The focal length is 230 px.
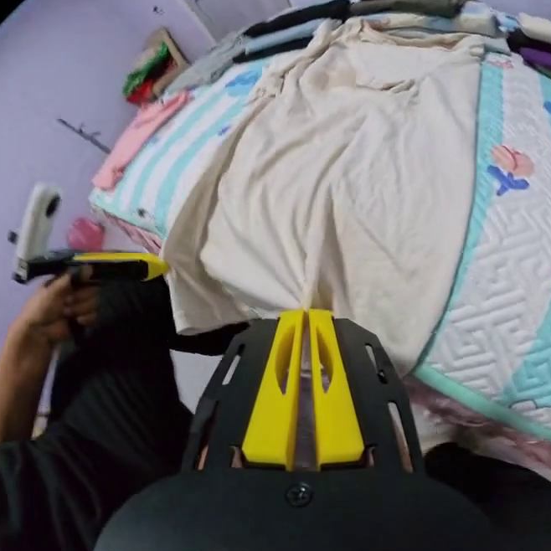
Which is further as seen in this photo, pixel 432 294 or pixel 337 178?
pixel 337 178

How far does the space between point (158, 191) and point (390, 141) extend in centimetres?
33.3

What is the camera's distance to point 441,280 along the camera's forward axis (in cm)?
13.5

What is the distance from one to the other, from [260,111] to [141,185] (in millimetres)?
251

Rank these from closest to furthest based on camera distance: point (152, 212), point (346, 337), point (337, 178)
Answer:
point (346, 337) < point (337, 178) < point (152, 212)

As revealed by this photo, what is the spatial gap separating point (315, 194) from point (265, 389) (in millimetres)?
170

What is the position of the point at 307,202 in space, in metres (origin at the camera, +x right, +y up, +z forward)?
(0.027, 0.064, 0.200)

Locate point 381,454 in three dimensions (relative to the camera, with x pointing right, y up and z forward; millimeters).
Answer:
(28, -48, 47)

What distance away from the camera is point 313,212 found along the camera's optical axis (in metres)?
0.19

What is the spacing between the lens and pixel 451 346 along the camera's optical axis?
0.13 metres

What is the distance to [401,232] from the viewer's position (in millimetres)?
156

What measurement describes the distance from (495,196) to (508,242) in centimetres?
4.1

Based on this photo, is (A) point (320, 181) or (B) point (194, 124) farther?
(B) point (194, 124)

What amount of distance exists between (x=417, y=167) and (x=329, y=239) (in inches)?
3.84

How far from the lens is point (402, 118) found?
0.19 m

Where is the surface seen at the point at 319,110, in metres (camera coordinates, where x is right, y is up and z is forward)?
(0.044, 0.193, 0.237)

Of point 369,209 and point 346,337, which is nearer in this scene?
point 346,337

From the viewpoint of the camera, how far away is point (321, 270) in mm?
172

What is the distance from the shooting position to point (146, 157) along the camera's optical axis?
0.42m

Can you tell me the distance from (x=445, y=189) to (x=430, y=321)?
0.10 metres

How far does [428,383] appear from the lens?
0.14 meters

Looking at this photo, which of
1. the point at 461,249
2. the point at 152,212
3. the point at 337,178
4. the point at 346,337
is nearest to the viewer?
the point at 346,337

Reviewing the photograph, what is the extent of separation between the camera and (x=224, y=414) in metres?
0.06
